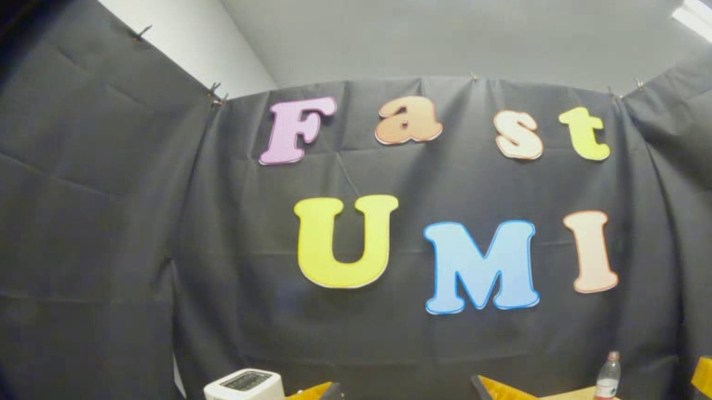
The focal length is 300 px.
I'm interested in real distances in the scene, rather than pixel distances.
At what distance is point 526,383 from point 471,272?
1.632 feet

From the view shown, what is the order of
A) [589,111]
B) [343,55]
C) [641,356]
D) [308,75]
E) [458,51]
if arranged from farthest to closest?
1. [308,75]
2. [343,55]
3. [458,51]
4. [589,111]
5. [641,356]

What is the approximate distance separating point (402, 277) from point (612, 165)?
1.050 metres

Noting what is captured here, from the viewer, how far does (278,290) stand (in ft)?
3.142

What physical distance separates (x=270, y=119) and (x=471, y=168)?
0.905 meters

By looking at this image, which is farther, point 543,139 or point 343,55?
point 343,55

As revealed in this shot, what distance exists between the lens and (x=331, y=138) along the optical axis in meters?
1.190

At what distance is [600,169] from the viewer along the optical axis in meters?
0.919

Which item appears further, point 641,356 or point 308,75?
point 308,75

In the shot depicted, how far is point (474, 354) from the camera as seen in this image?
76.6 centimetres

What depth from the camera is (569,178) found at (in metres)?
0.935

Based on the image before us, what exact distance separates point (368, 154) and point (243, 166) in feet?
1.736

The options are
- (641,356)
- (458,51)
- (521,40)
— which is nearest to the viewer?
(641,356)

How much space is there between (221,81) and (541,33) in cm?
249.0

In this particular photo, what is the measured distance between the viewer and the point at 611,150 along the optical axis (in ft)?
3.093

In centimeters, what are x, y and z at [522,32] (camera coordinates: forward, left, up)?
(174.6, -120.5, 159.4)

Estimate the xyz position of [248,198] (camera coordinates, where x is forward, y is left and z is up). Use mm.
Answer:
(1130, 425, 16)

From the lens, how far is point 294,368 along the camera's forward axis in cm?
84.2

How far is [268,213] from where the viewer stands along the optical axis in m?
1.085

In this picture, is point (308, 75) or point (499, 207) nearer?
point (499, 207)

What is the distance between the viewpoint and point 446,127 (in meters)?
1.120

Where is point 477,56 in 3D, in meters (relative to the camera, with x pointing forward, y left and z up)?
(2.153, -0.967, 1.458)

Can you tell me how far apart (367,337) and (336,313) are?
5.25 inches
